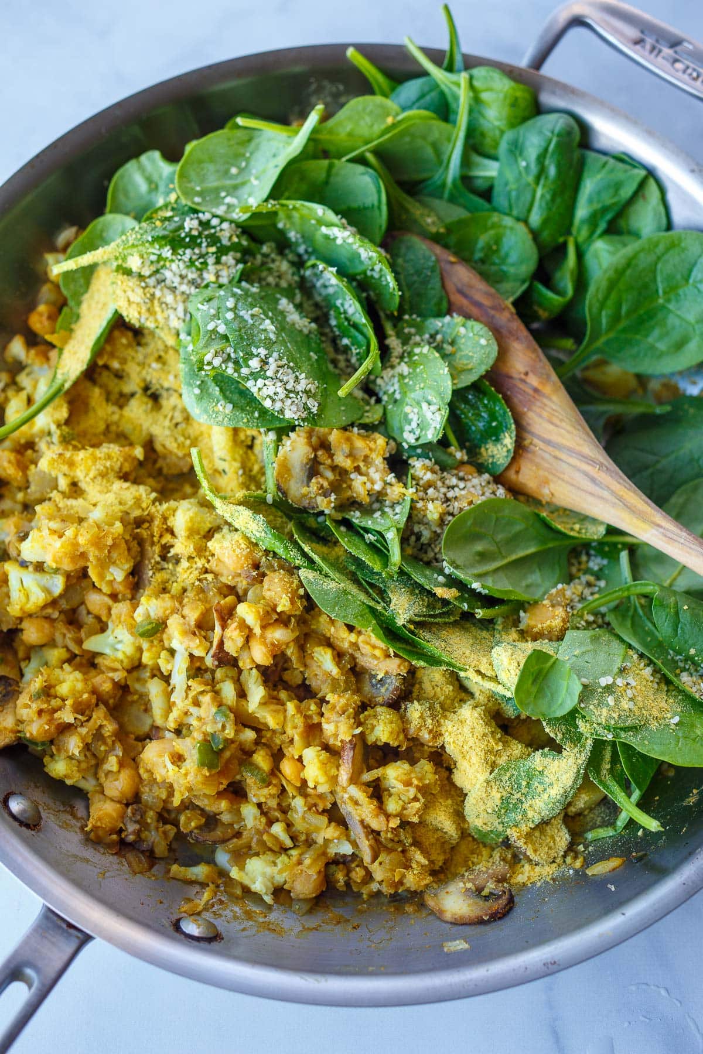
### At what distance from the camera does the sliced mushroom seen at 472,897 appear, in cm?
43

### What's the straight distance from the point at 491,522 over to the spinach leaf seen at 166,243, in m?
0.18

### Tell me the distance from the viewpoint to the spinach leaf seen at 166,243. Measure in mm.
439

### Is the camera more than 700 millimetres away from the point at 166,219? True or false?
False

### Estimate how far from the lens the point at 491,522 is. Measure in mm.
440

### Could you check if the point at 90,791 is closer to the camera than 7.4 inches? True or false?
False

